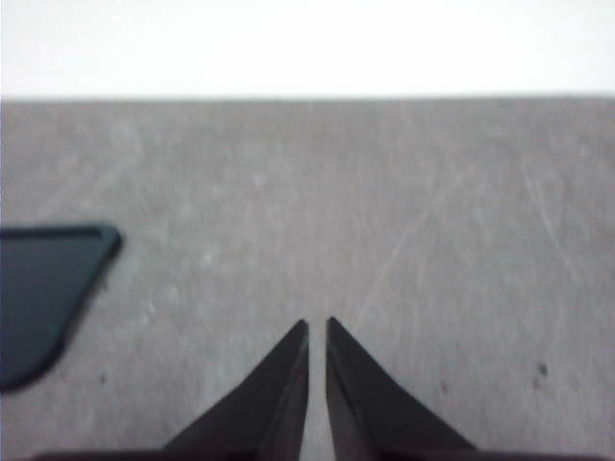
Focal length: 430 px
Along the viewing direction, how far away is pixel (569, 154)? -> Around 50.8 centimetres.
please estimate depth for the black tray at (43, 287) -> Around 31.1 centimetres.
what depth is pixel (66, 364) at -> Around 26.0 centimetres.
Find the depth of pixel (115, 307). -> Around 30.0 centimetres.
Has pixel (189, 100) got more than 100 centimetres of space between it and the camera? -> No.
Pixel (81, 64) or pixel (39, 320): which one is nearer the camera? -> Pixel (39, 320).
